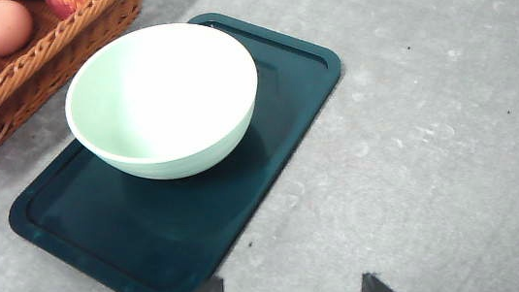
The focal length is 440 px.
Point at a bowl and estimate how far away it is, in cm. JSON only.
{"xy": [160, 105], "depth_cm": 35.9}
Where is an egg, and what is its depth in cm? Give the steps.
Location: (1, 22)
Edges: (2, 0), (2, 55)
Size in the image = 55 − 0 = 55 px
Real size ≈ 4.9 cm
Distance from the camera = focal length × real size ÷ size in the image = 440 × 4.9 ÷ 55 = 39.2 cm
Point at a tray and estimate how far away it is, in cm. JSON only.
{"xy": [151, 239], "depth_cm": 31.1}
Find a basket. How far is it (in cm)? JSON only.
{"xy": [31, 74], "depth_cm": 32.9}
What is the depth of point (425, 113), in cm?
36.9
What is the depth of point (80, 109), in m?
0.311
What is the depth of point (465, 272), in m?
0.295
